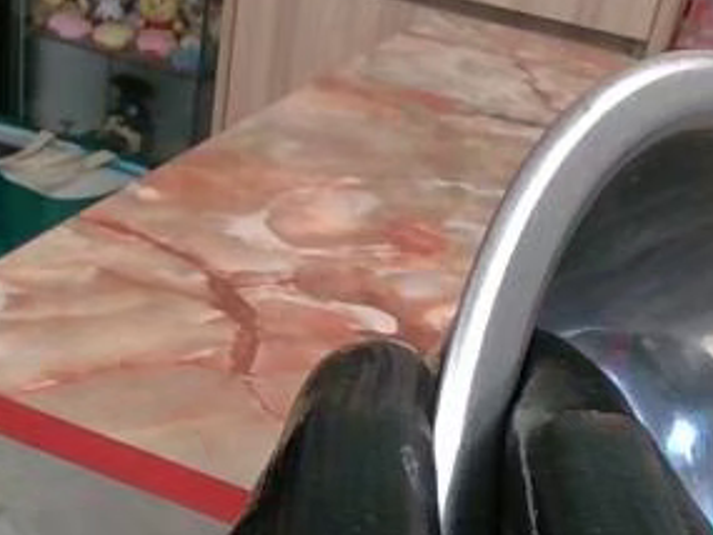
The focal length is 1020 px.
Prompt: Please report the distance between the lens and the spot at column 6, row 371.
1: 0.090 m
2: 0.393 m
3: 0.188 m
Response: 2: 0.393 m

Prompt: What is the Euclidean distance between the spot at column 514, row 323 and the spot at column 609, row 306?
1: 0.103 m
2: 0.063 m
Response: 2: 0.063 m

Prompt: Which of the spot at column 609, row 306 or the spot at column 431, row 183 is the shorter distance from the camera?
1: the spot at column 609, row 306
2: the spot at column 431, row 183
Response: 1: the spot at column 609, row 306

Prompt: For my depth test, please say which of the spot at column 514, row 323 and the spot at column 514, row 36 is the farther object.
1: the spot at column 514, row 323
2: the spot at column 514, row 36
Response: 2: the spot at column 514, row 36

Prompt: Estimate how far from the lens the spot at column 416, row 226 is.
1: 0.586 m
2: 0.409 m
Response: 1: 0.586 m

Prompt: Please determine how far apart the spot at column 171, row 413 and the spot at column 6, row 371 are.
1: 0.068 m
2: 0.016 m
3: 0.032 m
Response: 1: 0.068 m

